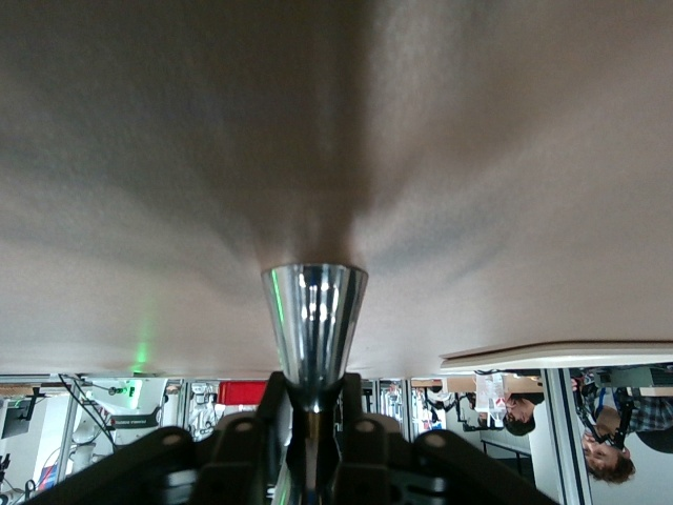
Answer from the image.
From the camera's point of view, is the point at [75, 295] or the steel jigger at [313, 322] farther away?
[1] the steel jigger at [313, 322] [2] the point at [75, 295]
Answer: 2
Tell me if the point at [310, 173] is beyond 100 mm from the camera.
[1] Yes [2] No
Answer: 2
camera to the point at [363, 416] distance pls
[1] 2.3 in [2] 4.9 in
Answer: 2
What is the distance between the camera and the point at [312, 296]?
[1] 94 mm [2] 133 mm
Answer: 2
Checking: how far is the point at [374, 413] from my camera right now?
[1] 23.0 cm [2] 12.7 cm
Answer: 2
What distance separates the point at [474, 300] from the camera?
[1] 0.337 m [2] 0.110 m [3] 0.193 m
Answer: 3
